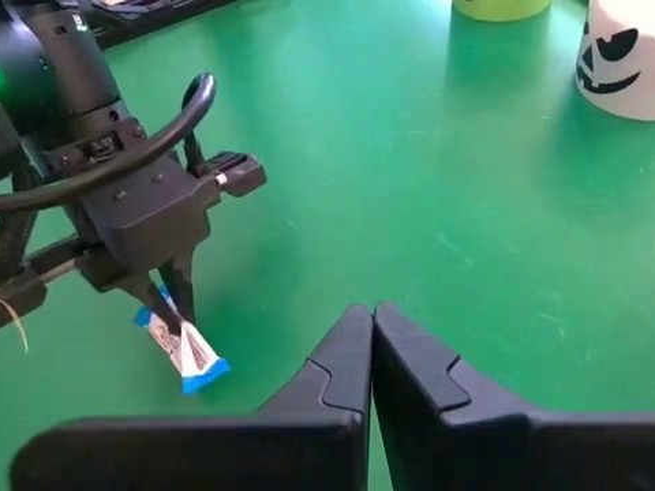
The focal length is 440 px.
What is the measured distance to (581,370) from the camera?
0.27m

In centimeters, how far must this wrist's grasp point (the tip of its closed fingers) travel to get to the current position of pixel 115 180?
14.7

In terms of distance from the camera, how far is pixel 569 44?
451mm

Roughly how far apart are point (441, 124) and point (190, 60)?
1.061 ft

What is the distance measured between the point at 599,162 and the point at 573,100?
0.263 ft

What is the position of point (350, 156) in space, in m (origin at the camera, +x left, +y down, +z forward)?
(-0.021, -0.082, 0.408)

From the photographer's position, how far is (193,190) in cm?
21.9

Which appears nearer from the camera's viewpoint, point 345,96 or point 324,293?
point 324,293

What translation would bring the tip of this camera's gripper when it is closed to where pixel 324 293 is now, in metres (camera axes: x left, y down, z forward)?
(0.014, 0.018, 0.223)

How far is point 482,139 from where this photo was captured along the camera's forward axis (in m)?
0.40

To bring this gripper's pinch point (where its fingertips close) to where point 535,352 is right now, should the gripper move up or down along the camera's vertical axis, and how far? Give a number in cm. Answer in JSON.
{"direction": "down", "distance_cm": 5.1}

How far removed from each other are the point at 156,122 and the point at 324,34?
0.22m

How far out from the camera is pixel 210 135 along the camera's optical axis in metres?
0.46

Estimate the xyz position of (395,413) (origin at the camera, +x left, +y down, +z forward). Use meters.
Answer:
(-0.012, 0.030, 0.079)

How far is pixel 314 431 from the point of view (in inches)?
1.34

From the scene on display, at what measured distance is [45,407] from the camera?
0.31 meters

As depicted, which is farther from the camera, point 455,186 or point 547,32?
point 547,32

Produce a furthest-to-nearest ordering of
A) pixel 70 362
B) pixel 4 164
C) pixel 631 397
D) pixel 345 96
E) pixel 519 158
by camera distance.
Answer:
pixel 345 96
pixel 519 158
pixel 70 362
pixel 631 397
pixel 4 164

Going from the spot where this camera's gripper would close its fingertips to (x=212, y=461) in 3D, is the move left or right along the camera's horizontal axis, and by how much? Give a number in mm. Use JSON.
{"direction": "left", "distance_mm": 21}

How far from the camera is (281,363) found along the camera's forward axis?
306mm

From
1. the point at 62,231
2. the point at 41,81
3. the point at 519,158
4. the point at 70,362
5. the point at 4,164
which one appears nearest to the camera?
the point at 4,164

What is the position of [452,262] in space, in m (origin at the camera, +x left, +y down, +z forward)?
(-0.093, 0.013, 0.330)

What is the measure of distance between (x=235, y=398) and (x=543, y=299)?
0.724ft

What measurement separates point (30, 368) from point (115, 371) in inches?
2.78

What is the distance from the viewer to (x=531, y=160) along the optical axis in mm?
374

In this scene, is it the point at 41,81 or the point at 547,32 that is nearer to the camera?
the point at 41,81

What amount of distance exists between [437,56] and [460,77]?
0.04 m
